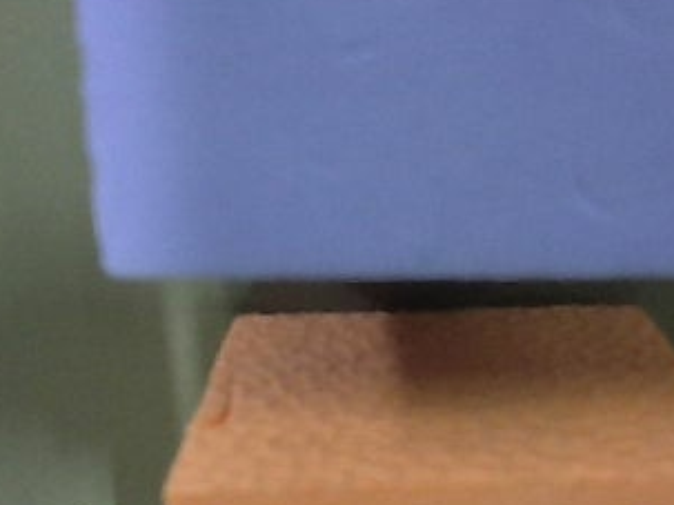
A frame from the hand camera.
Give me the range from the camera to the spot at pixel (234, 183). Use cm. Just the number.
8.5
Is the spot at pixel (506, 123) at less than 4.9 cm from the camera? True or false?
false
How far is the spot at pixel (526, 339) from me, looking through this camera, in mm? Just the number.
140
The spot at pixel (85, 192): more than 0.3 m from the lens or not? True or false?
false
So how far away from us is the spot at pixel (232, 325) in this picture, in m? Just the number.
0.156
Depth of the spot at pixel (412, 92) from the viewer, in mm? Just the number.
84
